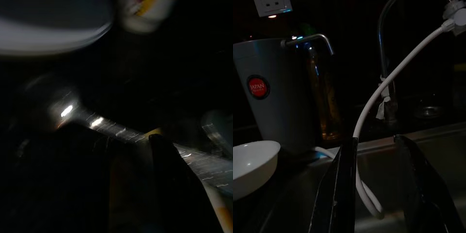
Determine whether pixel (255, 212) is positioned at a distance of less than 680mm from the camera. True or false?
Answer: True
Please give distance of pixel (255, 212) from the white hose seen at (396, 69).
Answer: 328mm
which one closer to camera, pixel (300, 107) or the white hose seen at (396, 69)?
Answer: The white hose seen at (396, 69)
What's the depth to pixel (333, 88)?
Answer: 473mm
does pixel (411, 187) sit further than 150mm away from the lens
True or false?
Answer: False
